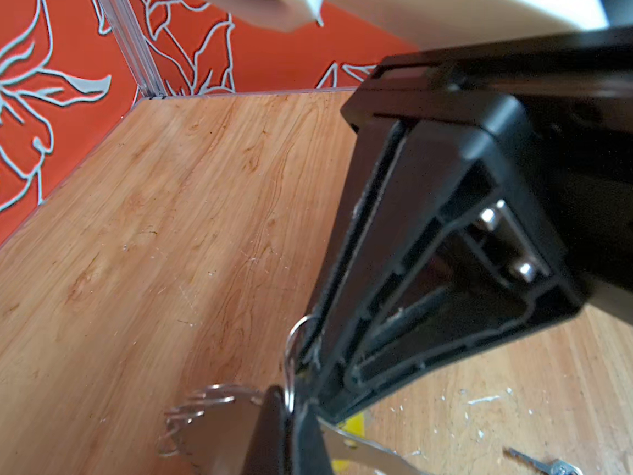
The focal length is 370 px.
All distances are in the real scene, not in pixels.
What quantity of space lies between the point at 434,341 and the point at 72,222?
18.80 inches

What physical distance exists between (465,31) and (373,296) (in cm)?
6.7

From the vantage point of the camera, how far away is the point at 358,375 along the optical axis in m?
0.11

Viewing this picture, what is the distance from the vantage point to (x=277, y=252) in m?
0.37

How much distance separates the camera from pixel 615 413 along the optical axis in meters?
0.25

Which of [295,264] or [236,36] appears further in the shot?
[236,36]

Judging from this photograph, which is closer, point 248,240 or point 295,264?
point 295,264

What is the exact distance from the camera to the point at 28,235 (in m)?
0.44

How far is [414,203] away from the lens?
0.09 meters

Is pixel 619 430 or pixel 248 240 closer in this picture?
pixel 619 430

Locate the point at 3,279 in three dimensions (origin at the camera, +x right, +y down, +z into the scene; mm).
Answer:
(-355, 44, 395)

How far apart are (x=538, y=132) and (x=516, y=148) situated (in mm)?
13

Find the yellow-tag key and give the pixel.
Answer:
(351, 425)

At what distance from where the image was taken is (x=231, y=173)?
460mm

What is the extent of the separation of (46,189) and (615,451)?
0.66m

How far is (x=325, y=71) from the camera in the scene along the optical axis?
62.4 cm

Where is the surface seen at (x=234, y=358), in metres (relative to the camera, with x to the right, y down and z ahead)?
(-0.068, 0.090, 0.306)

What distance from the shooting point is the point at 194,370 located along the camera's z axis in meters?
0.30
